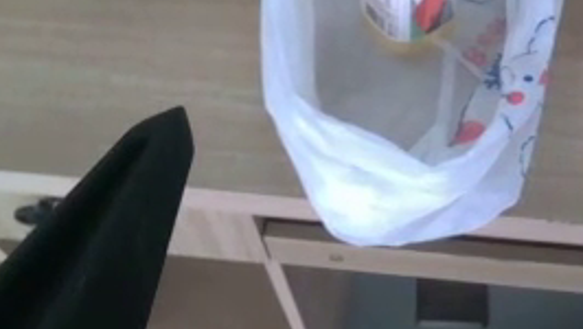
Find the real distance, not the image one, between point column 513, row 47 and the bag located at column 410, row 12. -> 76 millimetres
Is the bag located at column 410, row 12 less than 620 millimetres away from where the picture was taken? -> Yes
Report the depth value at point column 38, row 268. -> 98 millimetres
